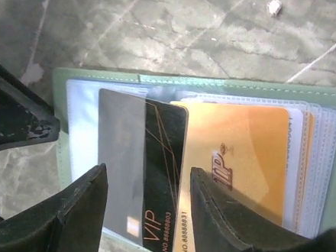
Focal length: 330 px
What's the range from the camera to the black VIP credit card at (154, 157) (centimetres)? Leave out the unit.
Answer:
17
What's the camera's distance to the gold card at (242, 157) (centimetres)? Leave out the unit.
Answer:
15
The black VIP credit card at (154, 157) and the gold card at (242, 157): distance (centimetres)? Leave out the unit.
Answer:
4
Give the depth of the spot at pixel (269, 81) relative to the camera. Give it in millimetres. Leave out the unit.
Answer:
148
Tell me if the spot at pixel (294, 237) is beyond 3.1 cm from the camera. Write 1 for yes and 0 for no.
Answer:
1
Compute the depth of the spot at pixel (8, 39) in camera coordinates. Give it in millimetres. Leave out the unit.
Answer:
210
